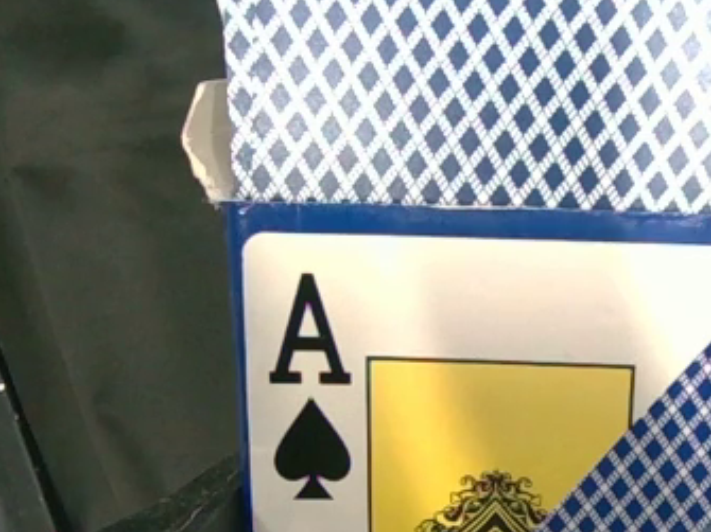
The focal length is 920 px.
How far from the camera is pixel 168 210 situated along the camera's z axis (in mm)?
300

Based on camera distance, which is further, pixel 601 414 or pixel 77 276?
pixel 77 276

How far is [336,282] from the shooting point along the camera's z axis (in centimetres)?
10.7

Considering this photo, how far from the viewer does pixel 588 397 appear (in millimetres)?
104

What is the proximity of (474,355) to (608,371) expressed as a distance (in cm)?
1.6

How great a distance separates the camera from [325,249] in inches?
4.22

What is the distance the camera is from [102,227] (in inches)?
11.97

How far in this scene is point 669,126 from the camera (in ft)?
0.324

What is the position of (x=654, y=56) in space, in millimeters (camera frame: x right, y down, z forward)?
(33, -23, 98)

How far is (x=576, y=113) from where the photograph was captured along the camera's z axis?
0.100m

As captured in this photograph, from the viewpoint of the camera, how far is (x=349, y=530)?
0.112 meters

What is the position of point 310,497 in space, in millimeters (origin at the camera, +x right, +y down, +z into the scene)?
(-5, 28, 112)

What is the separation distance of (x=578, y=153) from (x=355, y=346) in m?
0.034

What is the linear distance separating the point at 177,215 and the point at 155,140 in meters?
0.023

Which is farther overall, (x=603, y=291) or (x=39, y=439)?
(x=39, y=439)

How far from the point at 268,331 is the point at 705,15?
0.060m

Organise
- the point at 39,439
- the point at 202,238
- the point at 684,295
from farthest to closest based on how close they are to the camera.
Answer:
the point at 39,439 → the point at 202,238 → the point at 684,295
